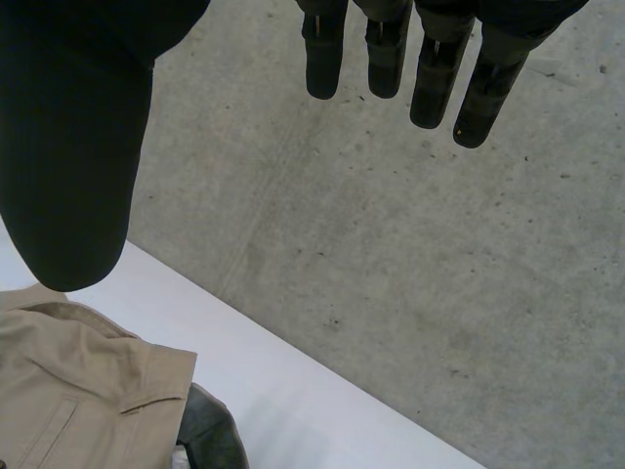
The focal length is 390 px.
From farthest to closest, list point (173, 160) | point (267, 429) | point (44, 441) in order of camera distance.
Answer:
1. point (173, 160)
2. point (267, 429)
3. point (44, 441)

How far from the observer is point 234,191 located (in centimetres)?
69.2

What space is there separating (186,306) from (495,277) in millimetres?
499

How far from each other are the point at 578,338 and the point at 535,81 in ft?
1.247

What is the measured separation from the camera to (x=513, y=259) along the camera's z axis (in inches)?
22.63

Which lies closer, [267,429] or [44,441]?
[44,441]

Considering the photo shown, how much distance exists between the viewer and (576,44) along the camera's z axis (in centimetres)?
53.7

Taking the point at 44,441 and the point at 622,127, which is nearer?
the point at 44,441

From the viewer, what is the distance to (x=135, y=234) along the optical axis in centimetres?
75.4

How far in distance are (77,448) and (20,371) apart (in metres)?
0.076

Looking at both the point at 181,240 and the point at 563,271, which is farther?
the point at 181,240

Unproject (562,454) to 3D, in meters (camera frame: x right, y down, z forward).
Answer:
(0.381, 0.335, 0.572)

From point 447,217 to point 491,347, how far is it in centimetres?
21.2

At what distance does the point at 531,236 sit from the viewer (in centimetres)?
56.7

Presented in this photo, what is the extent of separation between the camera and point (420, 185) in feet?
1.986

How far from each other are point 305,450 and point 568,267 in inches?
17.96

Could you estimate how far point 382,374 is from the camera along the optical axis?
2.095 feet

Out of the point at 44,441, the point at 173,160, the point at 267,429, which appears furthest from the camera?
the point at 173,160

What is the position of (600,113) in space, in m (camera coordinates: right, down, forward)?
(0.408, -0.165, 0.535)

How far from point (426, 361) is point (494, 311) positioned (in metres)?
0.133

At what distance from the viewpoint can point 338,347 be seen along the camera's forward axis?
0.656m

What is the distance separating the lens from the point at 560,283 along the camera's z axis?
0.560 metres

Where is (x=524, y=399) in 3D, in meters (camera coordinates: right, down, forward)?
(0.329, 0.256, 0.582)
